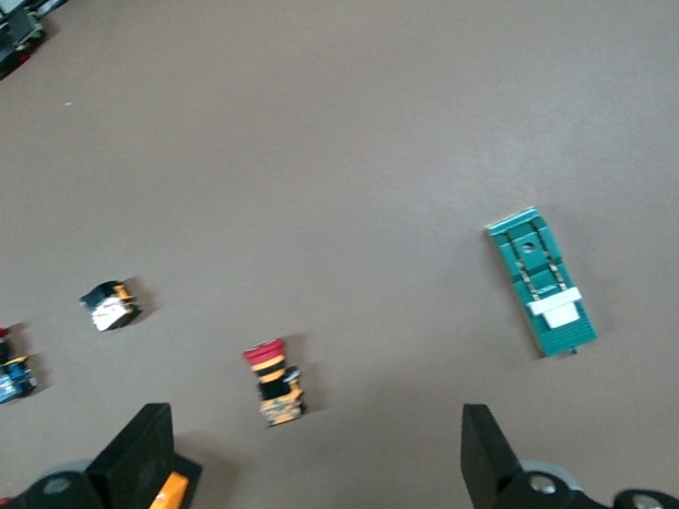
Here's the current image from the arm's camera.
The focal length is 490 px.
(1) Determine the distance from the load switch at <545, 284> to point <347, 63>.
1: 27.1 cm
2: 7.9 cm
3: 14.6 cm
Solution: 1
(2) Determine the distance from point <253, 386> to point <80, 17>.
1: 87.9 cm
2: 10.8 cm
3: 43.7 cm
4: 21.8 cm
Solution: 3
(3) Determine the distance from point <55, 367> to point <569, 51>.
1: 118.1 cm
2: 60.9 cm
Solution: 2
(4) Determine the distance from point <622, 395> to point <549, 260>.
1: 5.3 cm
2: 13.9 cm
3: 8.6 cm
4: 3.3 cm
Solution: 2
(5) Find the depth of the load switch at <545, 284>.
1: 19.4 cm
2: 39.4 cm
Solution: 2
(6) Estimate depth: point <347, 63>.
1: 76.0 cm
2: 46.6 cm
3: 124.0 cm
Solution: 2
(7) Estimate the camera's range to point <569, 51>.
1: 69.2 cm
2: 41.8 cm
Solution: 2
